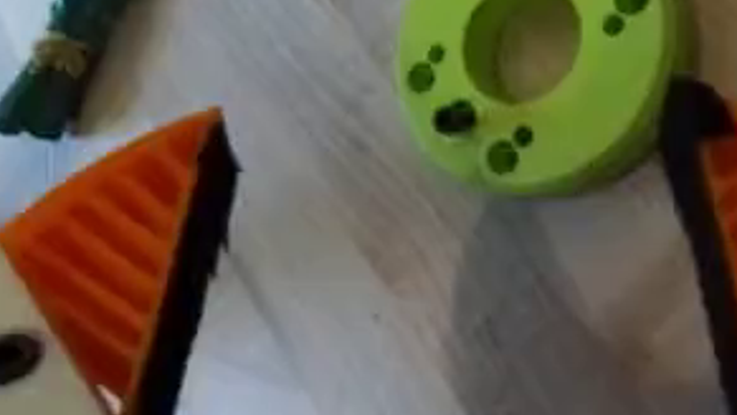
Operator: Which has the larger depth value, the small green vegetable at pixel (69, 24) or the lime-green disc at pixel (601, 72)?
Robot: Probably the small green vegetable.
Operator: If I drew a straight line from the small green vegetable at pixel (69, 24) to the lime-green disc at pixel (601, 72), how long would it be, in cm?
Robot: Best guess: 23.9 cm.
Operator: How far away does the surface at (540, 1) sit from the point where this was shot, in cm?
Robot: The surface at (540, 1) sits about 29.0 cm away.
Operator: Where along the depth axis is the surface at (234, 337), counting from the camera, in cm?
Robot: It's roughly 34.3 cm from the lens.
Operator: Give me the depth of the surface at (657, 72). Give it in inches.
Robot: Estimated at 9.8 in.
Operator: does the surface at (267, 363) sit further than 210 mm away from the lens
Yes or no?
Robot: yes
